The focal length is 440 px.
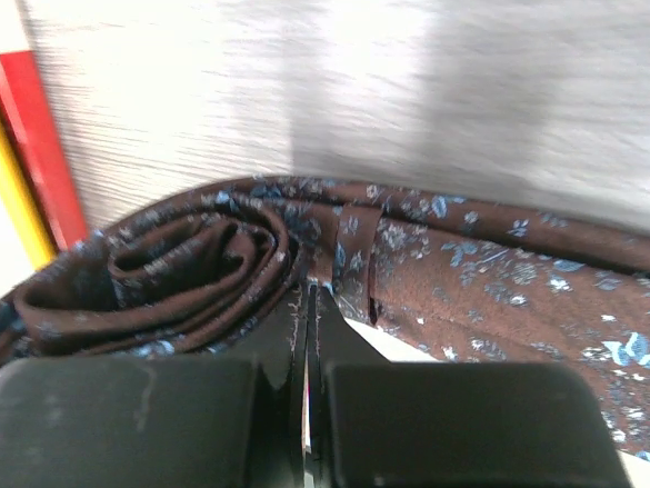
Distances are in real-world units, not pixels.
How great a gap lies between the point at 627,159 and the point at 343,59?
8.4 centimetres

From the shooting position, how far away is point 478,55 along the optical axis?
11.6 centimetres

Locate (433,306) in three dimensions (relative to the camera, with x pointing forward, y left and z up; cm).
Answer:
(13.0, -3.2, -1.8)

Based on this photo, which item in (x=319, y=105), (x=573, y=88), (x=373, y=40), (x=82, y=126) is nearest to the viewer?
(x=573, y=88)

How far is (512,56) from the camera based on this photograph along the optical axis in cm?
11.2

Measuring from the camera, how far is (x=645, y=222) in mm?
113

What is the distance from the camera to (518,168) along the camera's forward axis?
12.4 cm

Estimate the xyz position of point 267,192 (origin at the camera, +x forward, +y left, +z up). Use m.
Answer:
(0.145, 0.019, 0.017)

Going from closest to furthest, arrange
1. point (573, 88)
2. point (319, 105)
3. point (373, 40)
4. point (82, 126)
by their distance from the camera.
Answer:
point (573, 88) → point (373, 40) → point (319, 105) → point (82, 126)

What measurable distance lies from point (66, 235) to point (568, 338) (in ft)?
0.913

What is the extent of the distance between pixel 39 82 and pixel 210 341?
0.209 m

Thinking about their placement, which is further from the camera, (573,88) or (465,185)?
(465,185)

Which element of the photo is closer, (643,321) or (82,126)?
(643,321)

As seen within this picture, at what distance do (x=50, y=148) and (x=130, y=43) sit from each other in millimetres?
103

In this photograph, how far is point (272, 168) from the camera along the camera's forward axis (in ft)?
0.571

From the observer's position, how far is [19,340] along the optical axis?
10.9cm

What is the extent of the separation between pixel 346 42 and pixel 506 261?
81 mm

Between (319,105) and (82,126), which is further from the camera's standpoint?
(82,126)

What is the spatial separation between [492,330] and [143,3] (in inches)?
6.94

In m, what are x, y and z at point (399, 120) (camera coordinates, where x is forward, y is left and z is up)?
(0.136, -0.023, 0.039)

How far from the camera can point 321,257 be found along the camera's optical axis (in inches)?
5.51

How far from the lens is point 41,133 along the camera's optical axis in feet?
0.792

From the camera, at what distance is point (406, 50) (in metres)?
0.125
